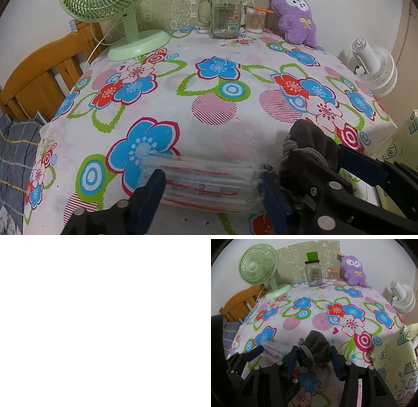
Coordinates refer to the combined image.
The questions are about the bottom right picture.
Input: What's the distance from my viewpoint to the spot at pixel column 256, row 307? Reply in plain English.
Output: From where the picture was taken, the spot at pixel column 256, row 307 is about 336 millimetres away.
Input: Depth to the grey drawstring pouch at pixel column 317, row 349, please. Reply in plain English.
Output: The camera sees the grey drawstring pouch at pixel column 317, row 349 at a depth of 113 millimetres.
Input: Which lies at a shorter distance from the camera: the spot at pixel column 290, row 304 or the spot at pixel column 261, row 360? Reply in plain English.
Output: Between the spot at pixel column 290, row 304 and the spot at pixel column 261, row 360, the one that comes first in depth is the spot at pixel column 261, row 360.
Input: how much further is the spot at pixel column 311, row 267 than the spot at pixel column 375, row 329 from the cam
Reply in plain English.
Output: The front-to-back separation from the spot at pixel column 375, row 329 back to the spot at pixel column 311, row 267 is 134 millimetres.
